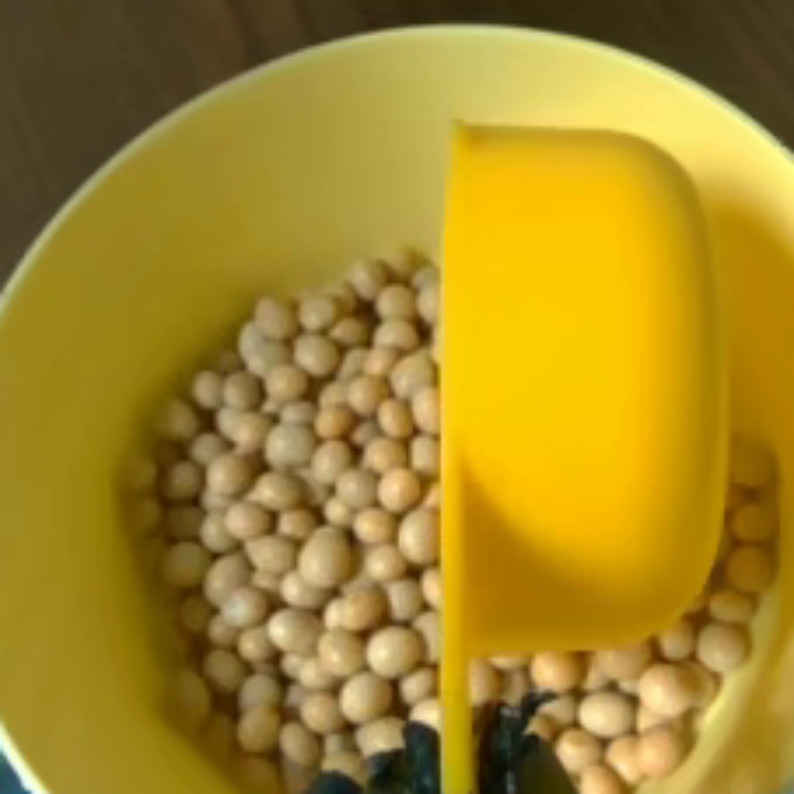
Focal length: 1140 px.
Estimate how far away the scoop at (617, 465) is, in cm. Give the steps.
Actual size ≈ 2.9 cm
Endpoints: (444, 464), (723, 467)
Size in pixels = √((723 - 444)² + (467 - 464)²) = 279 px
Depth = focal length × actual size / size in pixels = 1140 × 2.9 / 279 = 11.8 cm
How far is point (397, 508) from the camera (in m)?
0.17
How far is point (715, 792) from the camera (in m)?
0.13
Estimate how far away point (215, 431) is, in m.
0.18
